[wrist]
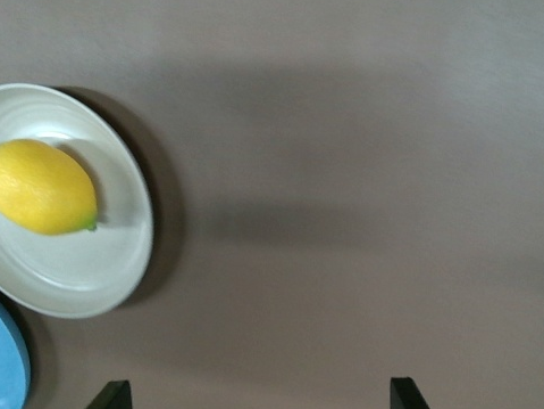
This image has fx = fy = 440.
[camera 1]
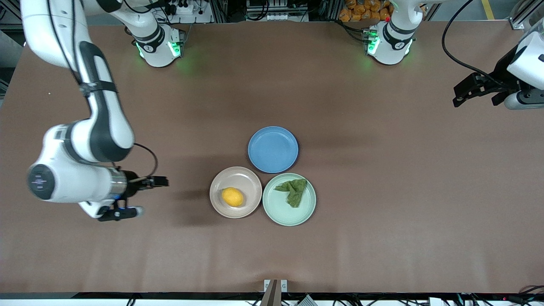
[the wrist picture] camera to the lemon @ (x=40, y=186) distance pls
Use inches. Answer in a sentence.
The depth is 12.7 inches.

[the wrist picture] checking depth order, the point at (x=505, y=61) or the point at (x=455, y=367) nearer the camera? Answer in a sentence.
That would be the point at (x=505, y=61).

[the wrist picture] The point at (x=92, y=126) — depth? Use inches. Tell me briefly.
Depth: 13.7 inches.

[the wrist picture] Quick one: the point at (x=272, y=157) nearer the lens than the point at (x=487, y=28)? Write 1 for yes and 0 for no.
0

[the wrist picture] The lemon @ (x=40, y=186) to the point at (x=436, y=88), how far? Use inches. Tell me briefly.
About 11.2 inches apart.

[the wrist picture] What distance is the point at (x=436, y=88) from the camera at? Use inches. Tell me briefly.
Approximately 11.3 inches.

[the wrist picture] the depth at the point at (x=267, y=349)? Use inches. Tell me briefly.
Depth: 14.7 inches.

